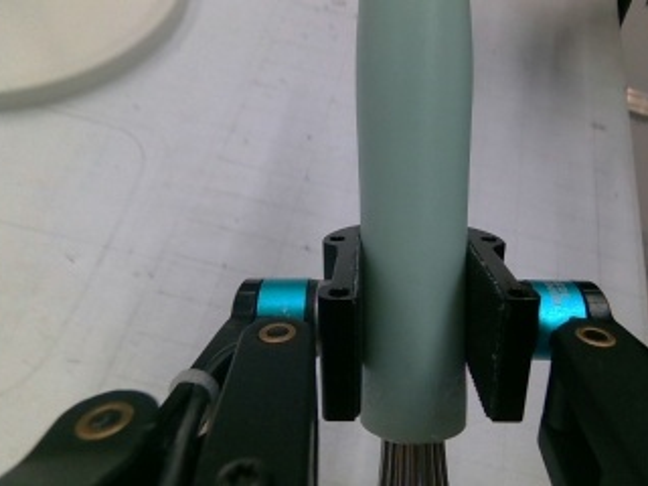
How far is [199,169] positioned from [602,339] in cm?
21.5

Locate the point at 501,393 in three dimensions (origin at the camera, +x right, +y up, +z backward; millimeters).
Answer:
(29, -24, -68)

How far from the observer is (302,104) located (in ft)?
0.864

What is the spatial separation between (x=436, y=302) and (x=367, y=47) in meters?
0.049

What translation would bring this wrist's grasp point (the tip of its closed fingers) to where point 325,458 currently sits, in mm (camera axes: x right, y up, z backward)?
(-20, -81, -69)

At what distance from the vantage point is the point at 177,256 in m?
0.218

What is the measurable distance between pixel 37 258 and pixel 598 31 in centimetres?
38.9

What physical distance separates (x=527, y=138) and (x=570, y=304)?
0.224 meters

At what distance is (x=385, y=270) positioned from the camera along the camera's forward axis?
0.079m

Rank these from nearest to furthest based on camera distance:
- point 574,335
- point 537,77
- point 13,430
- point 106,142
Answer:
point 574,335 → point 13,430 → point 106,142 → point 537,77

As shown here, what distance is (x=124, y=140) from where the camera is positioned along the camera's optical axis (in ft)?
0.804

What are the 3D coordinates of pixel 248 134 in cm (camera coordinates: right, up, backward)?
(-4.2, 6.1, -25.1)

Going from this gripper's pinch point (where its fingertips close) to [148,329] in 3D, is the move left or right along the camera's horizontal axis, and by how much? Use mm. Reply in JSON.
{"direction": "left", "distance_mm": 98}

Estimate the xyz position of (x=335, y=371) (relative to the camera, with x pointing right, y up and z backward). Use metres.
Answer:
(0.002, -0.020, -0.070)

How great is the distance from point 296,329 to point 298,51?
0.833 feet

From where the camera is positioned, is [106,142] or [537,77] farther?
[537,77]

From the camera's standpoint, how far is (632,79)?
44.94 inches

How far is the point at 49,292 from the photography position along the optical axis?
0.208 metres

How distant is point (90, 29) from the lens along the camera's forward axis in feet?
0.863

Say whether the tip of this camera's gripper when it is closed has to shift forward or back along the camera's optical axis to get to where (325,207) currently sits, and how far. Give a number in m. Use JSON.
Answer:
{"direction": "forward", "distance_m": 0.121}

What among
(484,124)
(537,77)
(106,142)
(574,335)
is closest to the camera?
(574,335)

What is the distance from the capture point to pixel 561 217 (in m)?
0.237

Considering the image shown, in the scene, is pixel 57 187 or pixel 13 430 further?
pixel 57 187

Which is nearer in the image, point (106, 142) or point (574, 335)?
point (574, 335)

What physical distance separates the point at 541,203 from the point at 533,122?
61 millimetres

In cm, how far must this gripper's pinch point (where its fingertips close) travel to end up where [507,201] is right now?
15.6

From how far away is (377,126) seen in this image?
80 mm
